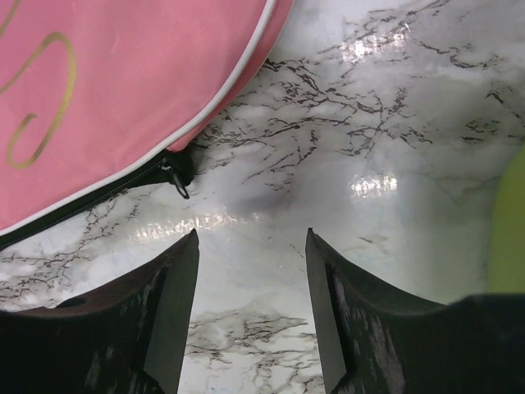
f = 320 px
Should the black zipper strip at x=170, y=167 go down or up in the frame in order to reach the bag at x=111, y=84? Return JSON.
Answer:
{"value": "up"}
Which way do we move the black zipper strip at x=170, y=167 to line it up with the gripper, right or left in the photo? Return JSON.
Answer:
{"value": "right"}
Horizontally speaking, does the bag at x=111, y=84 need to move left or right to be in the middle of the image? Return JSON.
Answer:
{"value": "right"}
